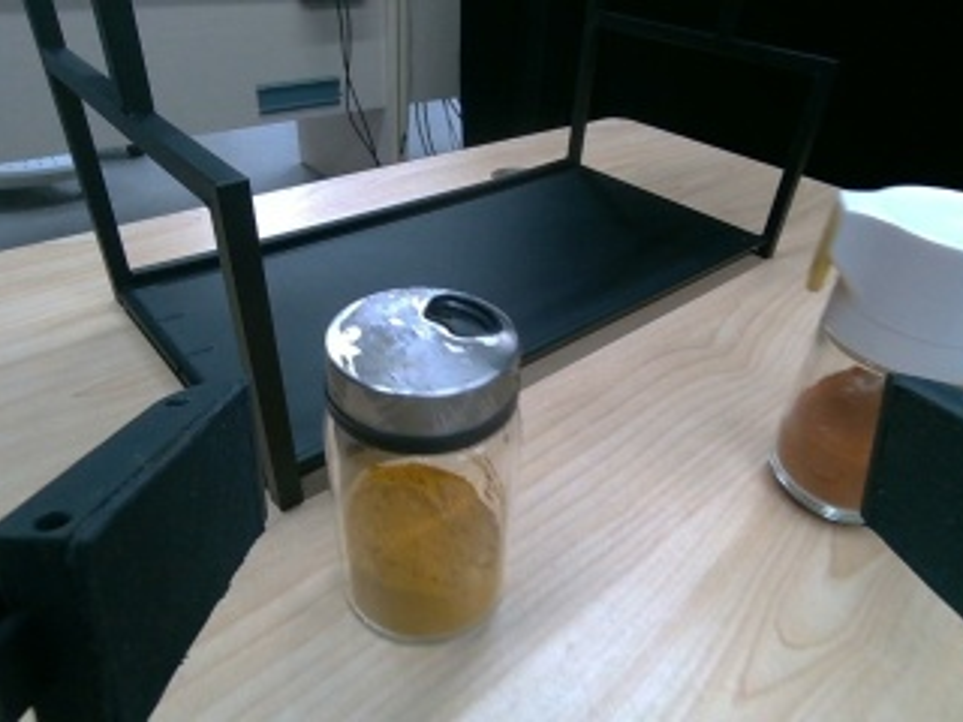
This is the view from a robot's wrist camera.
Width-wise, the metal shaker lid comes in at 53 millimeters.
The metal shaker lid sits 178 millimeters from the camera.
